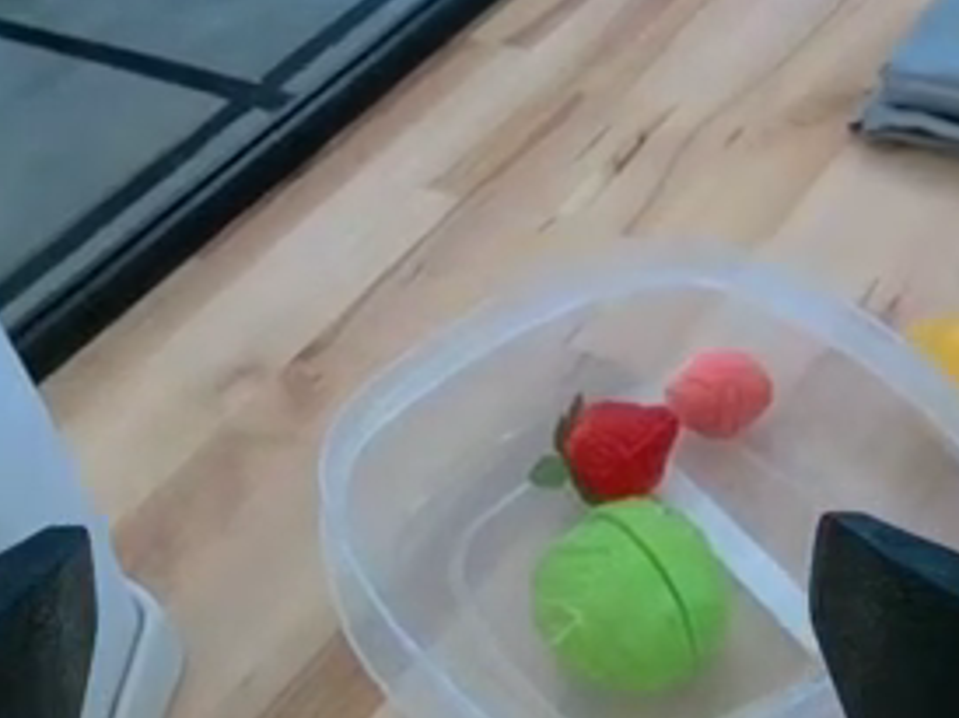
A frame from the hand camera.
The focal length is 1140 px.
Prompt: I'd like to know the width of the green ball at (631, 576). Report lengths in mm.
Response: 51

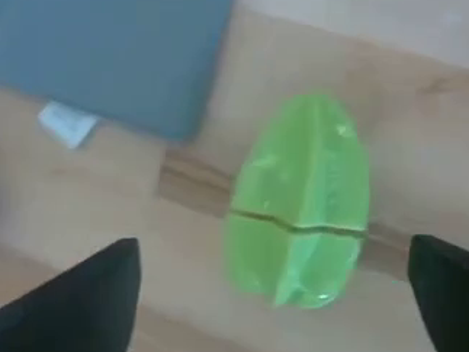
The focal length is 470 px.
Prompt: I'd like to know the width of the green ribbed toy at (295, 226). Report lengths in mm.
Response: 48

